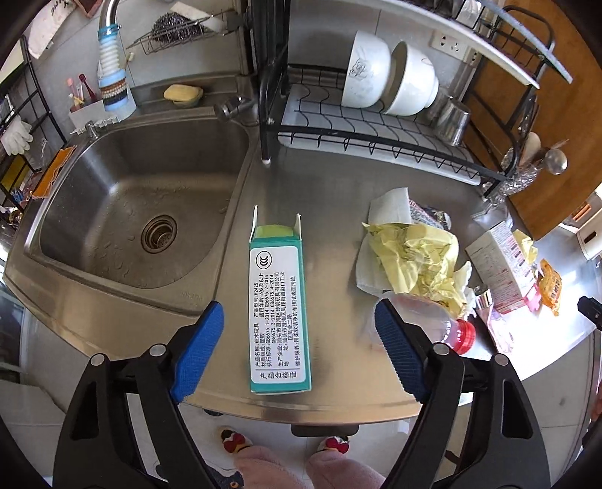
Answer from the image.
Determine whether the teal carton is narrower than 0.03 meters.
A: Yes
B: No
B
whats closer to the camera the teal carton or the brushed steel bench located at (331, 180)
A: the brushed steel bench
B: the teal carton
B
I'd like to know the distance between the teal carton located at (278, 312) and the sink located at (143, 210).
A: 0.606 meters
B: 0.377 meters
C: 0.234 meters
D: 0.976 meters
A
